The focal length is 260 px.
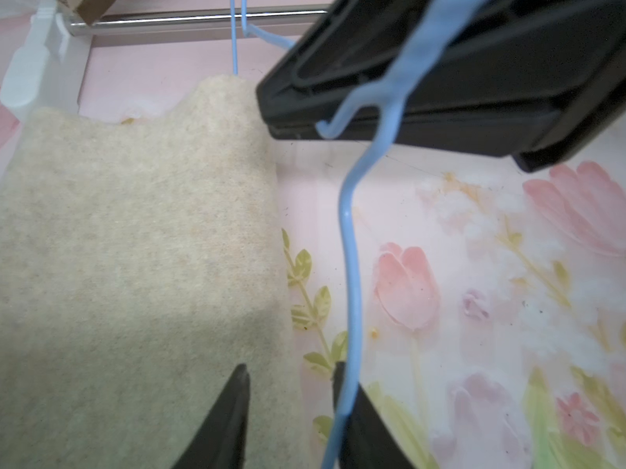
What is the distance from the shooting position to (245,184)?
0.171 m

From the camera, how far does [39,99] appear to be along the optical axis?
0.207m

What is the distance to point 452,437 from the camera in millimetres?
190

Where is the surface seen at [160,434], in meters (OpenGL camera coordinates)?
(-0.083, -0.102, -0.138)

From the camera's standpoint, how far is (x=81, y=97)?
261 millimetres

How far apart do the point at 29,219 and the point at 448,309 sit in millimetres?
302

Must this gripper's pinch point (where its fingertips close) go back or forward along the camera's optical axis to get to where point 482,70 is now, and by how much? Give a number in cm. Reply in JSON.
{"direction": "back", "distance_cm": 3.4}

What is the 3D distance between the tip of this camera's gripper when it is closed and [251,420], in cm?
6.8

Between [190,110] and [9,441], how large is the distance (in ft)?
0.664

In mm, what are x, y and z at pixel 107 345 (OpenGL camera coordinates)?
(-119, -60, -143)

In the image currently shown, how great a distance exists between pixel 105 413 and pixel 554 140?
0.226 metres

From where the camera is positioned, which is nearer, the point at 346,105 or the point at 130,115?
the point at 346,105

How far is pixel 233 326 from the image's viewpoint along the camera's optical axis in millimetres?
152

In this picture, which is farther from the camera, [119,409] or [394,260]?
[394,260]

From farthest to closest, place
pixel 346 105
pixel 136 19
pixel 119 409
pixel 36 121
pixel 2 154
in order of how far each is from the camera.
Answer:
pixel 136 19 → pixel 2 154 → pixel 36 121 → pixel 119 409 → pixel 346 105

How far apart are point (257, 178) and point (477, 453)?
8.97 inches

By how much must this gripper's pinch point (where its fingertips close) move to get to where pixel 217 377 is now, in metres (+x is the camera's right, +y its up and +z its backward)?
(-0.047, -0.028, -0.051)

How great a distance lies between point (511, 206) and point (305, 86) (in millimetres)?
272

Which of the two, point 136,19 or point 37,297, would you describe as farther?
point 136,19

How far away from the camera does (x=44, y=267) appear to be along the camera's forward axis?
0.478 feet

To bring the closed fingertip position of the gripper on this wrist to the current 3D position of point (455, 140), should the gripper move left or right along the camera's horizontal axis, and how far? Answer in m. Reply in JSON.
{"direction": "right", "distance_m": 0.050}

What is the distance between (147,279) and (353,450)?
5.55 inches

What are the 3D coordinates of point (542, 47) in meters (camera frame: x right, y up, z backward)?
(0.046, 0.036, -0.057)

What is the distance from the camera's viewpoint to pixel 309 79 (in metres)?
0.078

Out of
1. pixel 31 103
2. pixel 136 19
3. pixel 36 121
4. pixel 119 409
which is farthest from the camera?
pixel 136 19

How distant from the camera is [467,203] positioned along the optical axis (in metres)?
0.265

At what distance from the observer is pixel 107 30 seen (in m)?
0.261
